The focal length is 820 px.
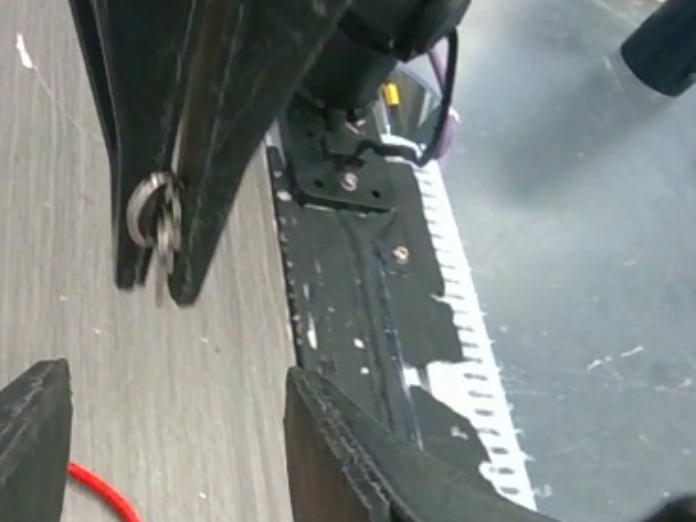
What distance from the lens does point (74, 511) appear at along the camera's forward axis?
33.0cm

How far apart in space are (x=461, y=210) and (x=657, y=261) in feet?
0.551

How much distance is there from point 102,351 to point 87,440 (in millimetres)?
46

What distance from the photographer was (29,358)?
0.356 meters

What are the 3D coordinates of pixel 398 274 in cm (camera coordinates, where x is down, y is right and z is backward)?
(0.8, 2.8, -50.1)

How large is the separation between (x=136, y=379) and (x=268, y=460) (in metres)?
0.075

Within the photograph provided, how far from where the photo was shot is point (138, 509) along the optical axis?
0.345 metres

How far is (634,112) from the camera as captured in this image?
0.749 metres

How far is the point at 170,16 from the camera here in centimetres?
12.6

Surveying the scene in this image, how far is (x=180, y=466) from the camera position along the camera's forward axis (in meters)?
0.366

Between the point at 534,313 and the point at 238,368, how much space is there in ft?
0.703

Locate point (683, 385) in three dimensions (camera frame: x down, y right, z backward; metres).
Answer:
(0.081, 0.211, -0.572)

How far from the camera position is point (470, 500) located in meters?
0.089

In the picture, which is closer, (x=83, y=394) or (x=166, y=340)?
(x=83, y=394)

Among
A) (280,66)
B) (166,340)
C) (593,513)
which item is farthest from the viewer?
(593,513)

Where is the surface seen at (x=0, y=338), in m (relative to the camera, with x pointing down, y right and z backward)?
(0.036, -0.160, -0.354)

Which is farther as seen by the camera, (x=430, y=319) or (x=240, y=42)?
(x=430, y=319)

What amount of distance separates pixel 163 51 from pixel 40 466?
0.069m

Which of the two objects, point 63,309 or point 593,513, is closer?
point 63,309

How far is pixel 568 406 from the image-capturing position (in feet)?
1.673

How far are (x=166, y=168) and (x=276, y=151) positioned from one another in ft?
1.199

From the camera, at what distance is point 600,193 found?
0.653 metres

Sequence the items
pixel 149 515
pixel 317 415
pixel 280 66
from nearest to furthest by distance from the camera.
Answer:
1. pixel 317 415
2. pixel 280 66
3. pixel 149 515
